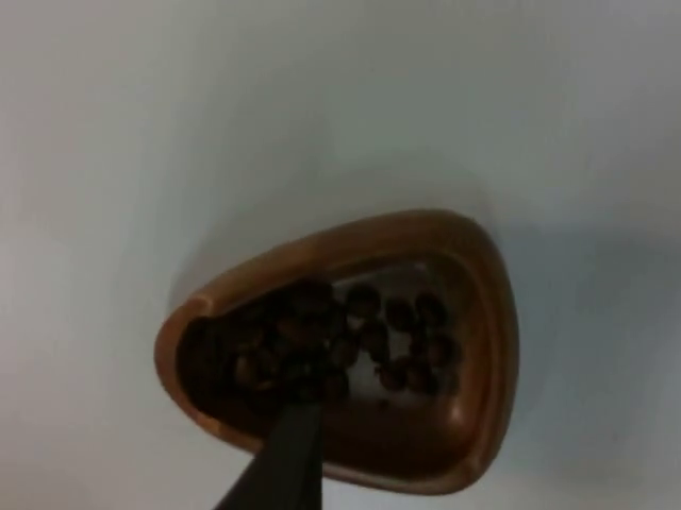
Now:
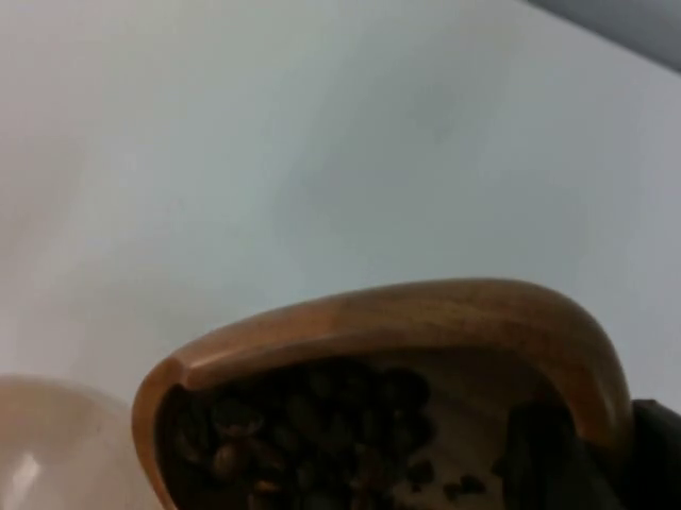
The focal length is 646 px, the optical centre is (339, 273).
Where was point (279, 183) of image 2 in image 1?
[51, 103]
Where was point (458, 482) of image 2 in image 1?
moved
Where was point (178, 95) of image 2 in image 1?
out of view
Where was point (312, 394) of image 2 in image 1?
moved
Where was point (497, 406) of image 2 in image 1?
moved
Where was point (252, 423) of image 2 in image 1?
moved
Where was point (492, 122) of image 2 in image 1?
out of view
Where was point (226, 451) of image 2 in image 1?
moved
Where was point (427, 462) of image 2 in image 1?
moved
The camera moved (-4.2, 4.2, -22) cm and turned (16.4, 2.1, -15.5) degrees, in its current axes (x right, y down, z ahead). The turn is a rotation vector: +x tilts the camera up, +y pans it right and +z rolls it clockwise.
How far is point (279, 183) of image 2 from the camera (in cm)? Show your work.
In image 1: (51, 103)
Lens distortion: small
Without the rotation = (51, 103) rotated by (-16.4, -2.1, 15.5) degrees = (67, 218)
Parallax in x = 67 - 279 = -212 px
Pixels from centre = 67 - 339 = -272 px
Depth = (focal length * move right - pixels from centre * move ahead) / parallax = (646 * (-4.2) - (-272) * (-22)) / (-212) = (-2713.2 - 5984) / (-212) = -8697.2 / (-212) = 41.0 cm
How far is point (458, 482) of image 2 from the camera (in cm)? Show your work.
In image 1: it moved, so can't triangulate
Estimated depth ≈ 13.1 cm
